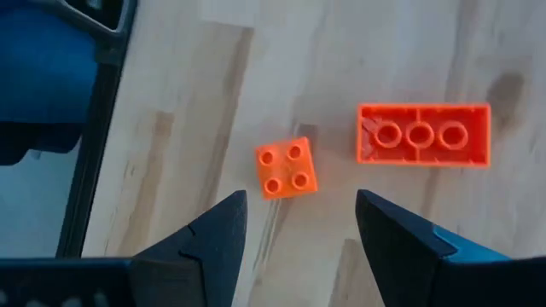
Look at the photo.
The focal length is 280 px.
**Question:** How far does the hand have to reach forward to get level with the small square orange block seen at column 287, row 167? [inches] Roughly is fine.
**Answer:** Something like 2 inches.

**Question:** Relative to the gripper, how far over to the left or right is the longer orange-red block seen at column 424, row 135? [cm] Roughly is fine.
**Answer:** My estimate is 7 centimeters right.

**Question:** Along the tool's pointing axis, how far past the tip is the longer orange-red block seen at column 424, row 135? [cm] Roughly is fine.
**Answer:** Looks like 4 centimeters.

